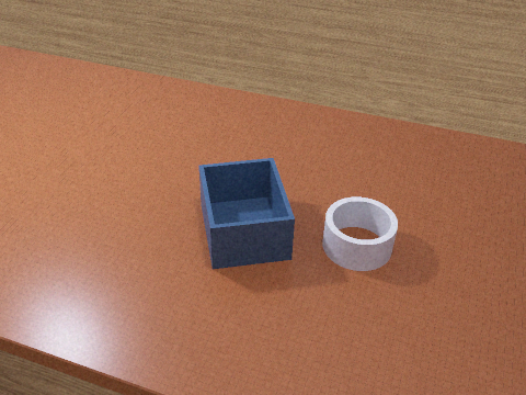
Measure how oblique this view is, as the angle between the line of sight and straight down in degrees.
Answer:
Approximately 50 degrees
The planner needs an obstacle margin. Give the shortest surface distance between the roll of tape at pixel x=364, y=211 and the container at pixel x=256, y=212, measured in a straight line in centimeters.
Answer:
Approximately 4.7 cm
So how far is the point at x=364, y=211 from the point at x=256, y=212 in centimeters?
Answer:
Approximately 15.2 cm
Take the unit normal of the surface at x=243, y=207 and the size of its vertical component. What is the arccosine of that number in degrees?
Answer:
Approximately 0 degrees
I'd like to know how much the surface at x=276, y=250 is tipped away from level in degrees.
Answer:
Approximately 90 degrees
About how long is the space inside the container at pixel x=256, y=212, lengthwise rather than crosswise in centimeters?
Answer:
Approximately 12.0 cm
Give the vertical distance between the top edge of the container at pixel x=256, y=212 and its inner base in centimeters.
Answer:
Approximately 6.7 cm
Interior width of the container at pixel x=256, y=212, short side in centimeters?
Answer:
Approximately 9.5 cm
